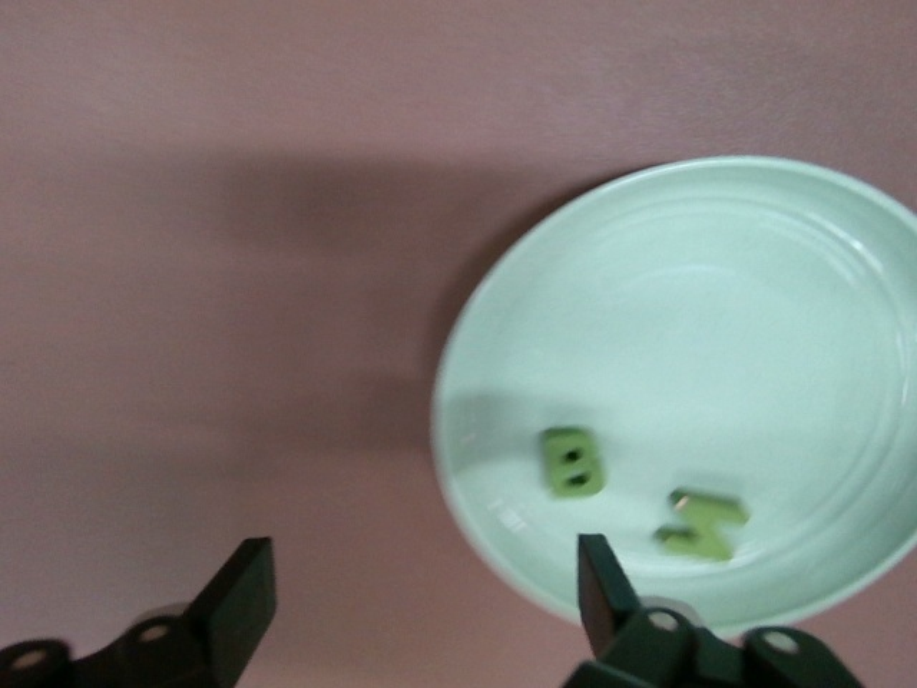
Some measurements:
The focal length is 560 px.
Operator: left/right + up/down from the gripper's centerline to the light green plate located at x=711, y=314
(Unit: centimeters) Format: JSON Count right and down as positive.
Robot: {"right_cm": 10.9, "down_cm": -6.6}
Operator: How far is the light green plate beyond where the jaws currently end, along the gripper axis in centimeters? Format: JSON
Robot: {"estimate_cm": 5.9}
